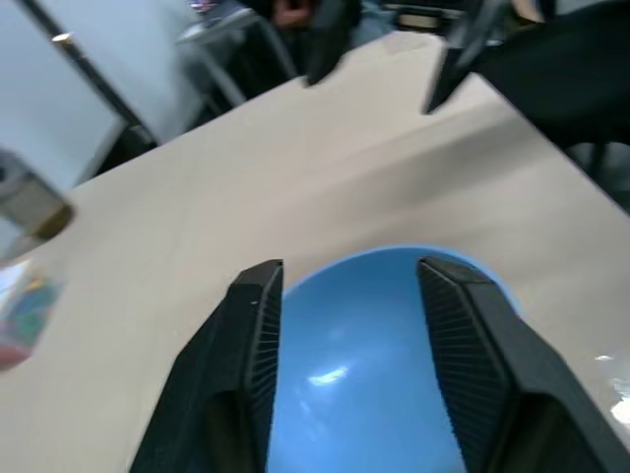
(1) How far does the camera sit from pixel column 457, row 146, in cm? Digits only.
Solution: 35.9
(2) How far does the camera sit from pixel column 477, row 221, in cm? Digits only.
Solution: 29.3
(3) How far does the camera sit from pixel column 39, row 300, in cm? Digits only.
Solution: 48.7
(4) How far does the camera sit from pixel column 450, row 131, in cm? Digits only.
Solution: 37.6
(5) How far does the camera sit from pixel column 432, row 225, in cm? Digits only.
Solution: 30.9
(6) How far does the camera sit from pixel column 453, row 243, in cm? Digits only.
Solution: 28.8
